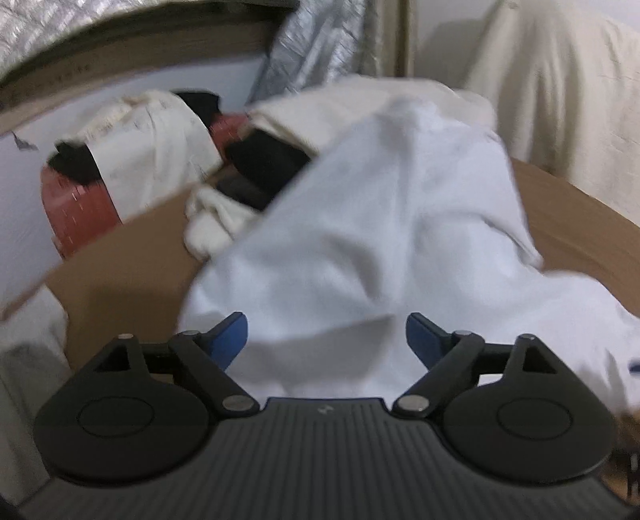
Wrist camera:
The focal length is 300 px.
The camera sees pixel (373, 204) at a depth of 167 millimeters.
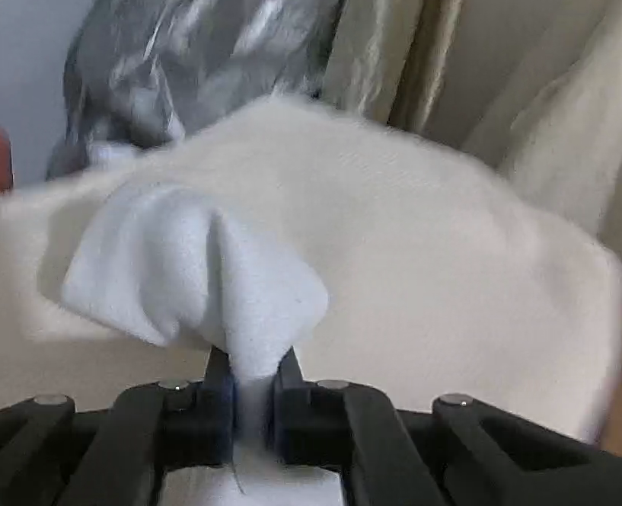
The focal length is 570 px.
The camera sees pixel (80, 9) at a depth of 700 millimeters.
